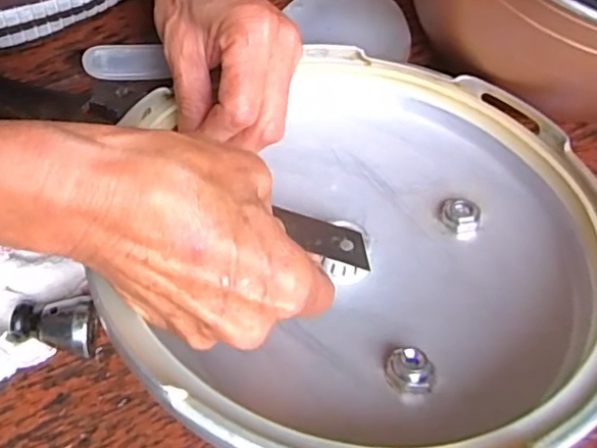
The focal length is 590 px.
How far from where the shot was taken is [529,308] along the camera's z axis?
0.269 metres

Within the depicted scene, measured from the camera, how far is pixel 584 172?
28.3cm

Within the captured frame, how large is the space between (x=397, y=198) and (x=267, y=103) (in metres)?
0.087

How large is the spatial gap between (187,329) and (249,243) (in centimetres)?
4.1

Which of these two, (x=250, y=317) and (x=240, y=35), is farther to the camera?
(x=240, y=35)

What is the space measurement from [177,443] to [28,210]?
0.147 m

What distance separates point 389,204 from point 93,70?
17.7cm

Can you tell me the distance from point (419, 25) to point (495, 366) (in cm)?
20.5

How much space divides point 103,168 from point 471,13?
209mm

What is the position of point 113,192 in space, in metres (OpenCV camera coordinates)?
(-0.056, -0.010, 0.172)

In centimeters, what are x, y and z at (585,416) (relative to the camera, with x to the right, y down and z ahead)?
(8.8, 6.0, 20.7)

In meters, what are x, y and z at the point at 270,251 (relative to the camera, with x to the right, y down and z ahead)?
(-0.010, 0.009, 0.196)

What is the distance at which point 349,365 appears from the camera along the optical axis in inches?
9.75

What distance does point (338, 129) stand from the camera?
335mm

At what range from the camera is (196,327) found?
0.205m

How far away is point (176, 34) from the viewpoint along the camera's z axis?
0.897 feet

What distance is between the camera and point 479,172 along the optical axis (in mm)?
316

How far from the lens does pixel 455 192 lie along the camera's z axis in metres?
0.310

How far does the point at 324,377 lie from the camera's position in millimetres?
241
